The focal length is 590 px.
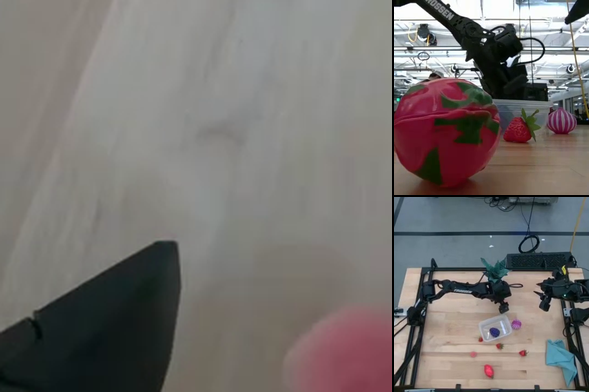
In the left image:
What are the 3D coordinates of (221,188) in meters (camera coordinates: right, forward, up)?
(0.007, 0.149, 0.002)

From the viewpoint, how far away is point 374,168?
0.475ft

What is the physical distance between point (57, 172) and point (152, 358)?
75 mm

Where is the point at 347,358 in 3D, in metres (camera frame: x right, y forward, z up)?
(0.031, 0.117, -0.033)

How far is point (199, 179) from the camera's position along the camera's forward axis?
0.150m

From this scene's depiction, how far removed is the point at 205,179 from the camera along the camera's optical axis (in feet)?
0.492

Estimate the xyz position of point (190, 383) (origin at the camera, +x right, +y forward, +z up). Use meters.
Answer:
(-0.001, 0.140, -0.043)

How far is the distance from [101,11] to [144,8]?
0.039 feet

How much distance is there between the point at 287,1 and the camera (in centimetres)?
15.7

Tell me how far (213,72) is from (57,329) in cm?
9.7

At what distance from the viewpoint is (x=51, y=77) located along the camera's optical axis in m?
0.162

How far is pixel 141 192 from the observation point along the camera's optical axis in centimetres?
15.2

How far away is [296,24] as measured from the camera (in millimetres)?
156

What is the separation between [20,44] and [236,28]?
5.8 centimetres

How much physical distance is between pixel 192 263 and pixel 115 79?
0.053 m

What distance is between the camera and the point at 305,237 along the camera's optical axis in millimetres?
144

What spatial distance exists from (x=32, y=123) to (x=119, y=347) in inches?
3.70

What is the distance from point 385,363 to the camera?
0.383ft
